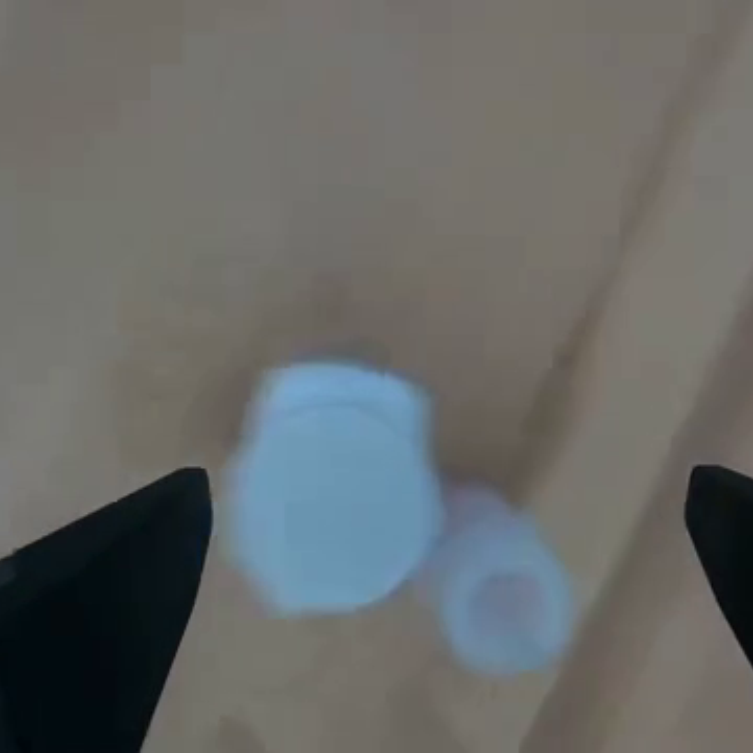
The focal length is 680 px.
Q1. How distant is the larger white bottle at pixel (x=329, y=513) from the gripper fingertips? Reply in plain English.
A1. The Euclidean distance from the gripper fingertips to the larger white bottle at pixel (x=329, y=513) is 2.4 cm.

